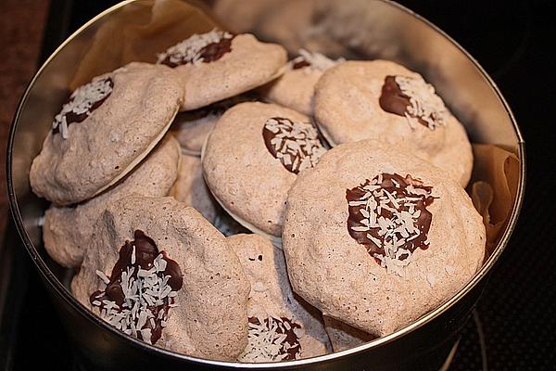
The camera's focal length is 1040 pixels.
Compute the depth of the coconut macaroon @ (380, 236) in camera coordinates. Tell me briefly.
32.4 centimetres or so.

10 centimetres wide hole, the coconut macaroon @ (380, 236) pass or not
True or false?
true

